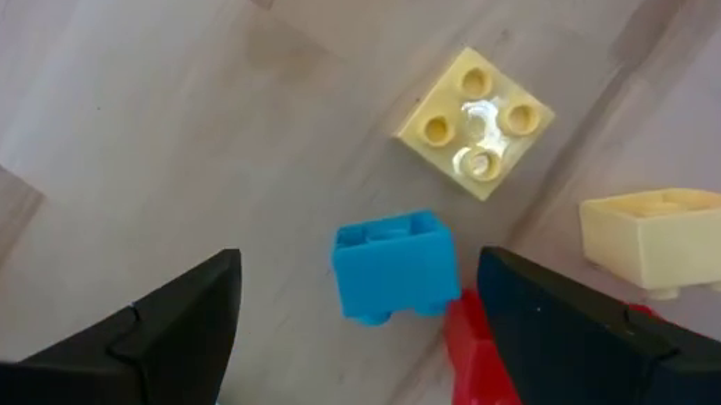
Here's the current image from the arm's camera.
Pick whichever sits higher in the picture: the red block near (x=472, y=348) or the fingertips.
The fingertips.
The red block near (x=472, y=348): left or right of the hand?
Right.
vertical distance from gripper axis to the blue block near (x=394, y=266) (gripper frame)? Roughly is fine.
Down by 5 millimeters.
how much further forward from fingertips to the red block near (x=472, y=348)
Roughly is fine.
5 millimeters.
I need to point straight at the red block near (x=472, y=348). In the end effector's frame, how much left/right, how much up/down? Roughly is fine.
Right by 32 millimeters and down by 29 millimeters.
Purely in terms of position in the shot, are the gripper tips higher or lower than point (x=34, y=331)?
Higher.
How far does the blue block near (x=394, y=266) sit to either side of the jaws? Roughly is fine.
Right by 9 millimeters.
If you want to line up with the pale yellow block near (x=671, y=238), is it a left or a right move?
Right.
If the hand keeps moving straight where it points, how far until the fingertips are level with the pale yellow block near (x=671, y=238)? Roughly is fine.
7 millimeters.
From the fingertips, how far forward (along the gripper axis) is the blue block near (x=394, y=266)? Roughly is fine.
9 millimeters.
